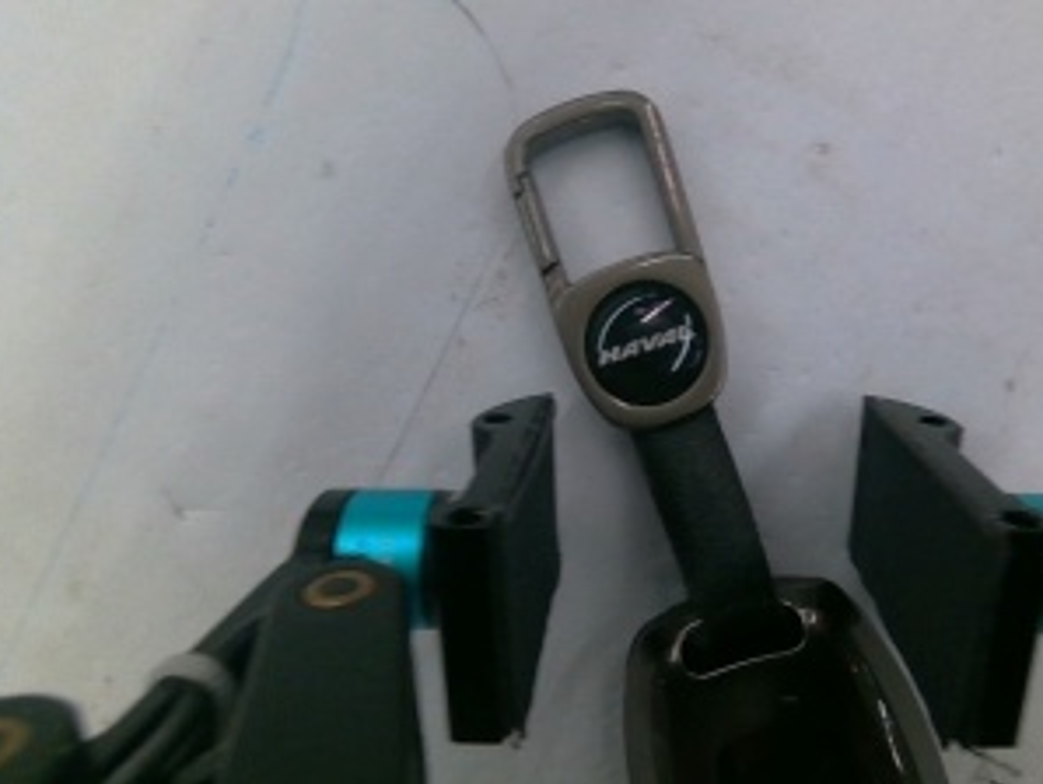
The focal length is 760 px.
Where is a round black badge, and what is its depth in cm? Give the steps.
Location: (645, 327)
Edges: (604, 301), (688, 386)
Span in pixels = sqrt((688 - 604)**2 + (386 - 301)**2) = 120 px
Actual span ~ 1.5 cm
Distance from the camera = focal length * actual span / span in pixels = 760 * 1.5 / 120 = 9.5 cm
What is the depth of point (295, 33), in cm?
10.0
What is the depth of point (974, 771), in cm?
11.2
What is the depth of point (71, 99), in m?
0.10
